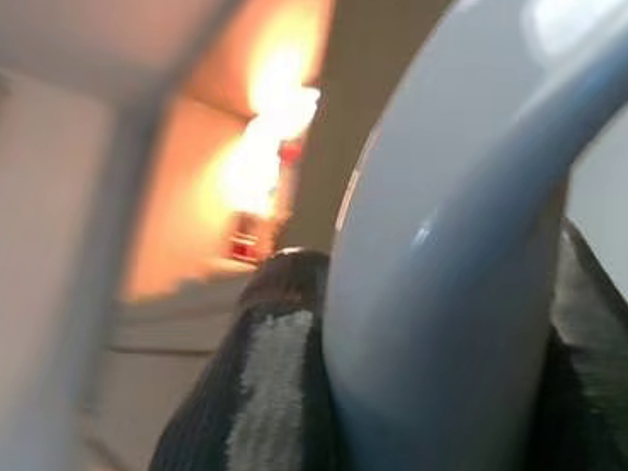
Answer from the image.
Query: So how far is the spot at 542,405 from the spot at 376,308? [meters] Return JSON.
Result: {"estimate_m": 0.020}
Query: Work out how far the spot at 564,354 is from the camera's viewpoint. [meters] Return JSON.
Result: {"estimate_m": 0.066}
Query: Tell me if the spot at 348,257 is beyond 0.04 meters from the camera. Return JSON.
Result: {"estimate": true}
